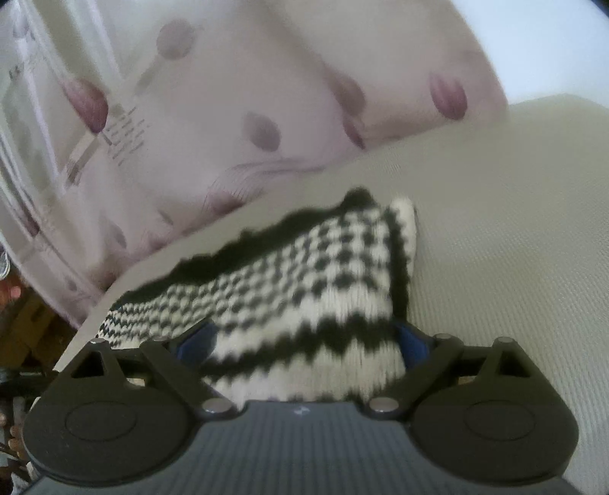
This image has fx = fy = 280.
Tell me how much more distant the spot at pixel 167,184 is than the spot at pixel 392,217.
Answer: 321 mm.
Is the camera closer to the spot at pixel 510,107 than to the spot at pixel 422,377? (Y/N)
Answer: N.
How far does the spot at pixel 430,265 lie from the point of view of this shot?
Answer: 184 mm.
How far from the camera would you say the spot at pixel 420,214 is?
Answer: 235 mm.
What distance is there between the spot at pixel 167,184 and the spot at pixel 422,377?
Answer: 579 mm.
